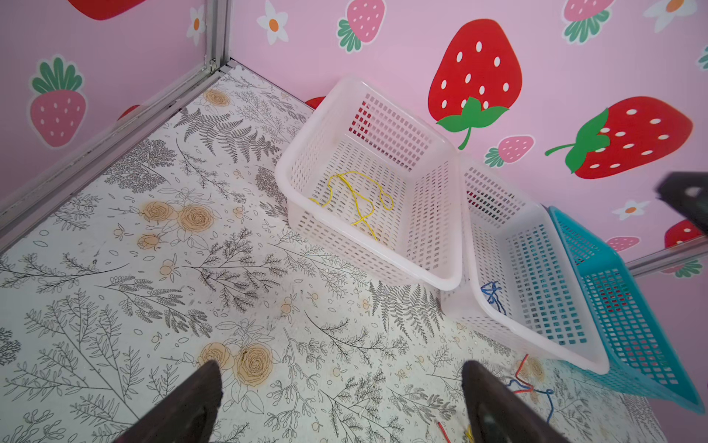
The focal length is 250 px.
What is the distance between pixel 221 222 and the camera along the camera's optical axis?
0.33 meters

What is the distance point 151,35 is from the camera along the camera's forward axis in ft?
1.21

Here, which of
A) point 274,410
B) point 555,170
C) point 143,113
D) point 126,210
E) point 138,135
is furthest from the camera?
point 555,170

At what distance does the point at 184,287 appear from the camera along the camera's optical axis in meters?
0.27

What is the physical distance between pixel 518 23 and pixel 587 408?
65.9cm

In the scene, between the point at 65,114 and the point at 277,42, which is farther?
the point at 277,42

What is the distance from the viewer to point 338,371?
30.2 centimetres

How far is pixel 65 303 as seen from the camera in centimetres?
22.7

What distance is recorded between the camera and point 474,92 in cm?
50.0

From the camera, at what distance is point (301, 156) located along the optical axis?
1.065ft

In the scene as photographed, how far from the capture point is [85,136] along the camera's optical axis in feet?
1.10

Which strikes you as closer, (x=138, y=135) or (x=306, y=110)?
(x=138, y=135)

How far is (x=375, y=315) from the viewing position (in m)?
0.36

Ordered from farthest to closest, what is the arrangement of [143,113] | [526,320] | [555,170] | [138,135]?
[555,170] → [526,320] → [143,113] → [138,135]

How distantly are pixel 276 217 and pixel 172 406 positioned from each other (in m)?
0.31

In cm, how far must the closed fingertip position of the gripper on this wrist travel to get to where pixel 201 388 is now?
4.8

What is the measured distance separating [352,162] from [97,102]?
0.39m

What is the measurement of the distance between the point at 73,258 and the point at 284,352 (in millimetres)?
229

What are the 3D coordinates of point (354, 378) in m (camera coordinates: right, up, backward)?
(0.013, -0.168, -0.306)

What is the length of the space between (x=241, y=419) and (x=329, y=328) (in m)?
0.13

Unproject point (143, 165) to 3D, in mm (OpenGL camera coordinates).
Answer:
(-259, 81, -321)

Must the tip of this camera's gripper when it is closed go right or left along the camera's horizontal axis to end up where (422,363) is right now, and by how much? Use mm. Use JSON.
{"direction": "right", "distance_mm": 114}

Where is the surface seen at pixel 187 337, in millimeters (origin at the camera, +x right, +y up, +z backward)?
(-160, -100, -253)

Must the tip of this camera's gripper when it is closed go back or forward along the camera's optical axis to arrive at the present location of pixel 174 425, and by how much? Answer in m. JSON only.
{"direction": "back", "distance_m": 0.025}

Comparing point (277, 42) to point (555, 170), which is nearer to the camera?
point (277, 42)

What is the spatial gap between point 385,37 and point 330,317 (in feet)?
1.57

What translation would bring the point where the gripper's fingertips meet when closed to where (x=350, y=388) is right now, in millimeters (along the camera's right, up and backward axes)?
(9, -124, -203)
